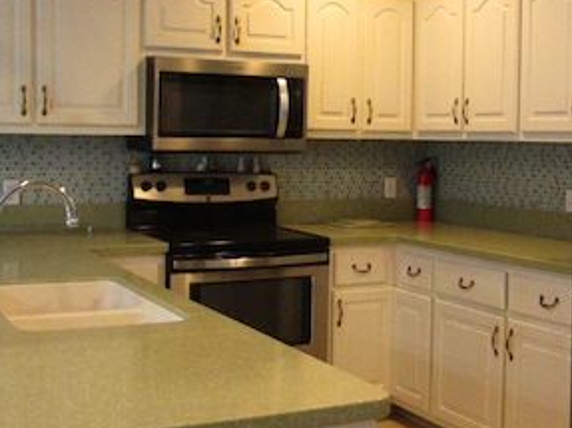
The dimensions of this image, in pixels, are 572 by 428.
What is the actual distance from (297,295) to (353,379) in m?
2.22

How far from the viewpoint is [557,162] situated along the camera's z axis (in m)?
3.87

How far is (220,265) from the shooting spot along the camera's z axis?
141 inches

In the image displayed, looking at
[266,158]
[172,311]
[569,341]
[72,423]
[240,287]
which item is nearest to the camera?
[72,423]

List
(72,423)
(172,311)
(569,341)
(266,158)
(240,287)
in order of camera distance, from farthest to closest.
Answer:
(266,158) → (240,287) → (569,341) → (172,311) → (72,423)

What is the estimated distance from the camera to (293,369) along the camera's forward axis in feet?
5.24

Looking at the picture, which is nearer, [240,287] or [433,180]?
[240,287]

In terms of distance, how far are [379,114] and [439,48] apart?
1.39 ft

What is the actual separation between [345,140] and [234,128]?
2.65 feet

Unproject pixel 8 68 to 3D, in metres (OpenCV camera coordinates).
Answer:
(-1.08, -0.57, 3.46)

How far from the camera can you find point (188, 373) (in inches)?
61.7

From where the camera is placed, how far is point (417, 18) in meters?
4.20

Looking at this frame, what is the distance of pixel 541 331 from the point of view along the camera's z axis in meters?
3.18

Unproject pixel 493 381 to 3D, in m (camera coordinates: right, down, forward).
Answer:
(0.81, 0.65, 3.44)

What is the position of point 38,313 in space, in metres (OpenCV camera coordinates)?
(-0.71, 0.28, 2.56)

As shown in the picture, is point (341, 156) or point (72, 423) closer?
point (72, 423)

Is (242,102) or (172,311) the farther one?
(242,102)

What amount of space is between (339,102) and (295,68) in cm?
34

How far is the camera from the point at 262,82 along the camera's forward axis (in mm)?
3858

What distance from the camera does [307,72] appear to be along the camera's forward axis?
3961mm

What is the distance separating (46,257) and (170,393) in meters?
1.71

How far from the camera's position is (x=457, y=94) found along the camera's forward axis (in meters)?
3.91

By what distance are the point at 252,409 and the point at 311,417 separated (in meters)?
0.09
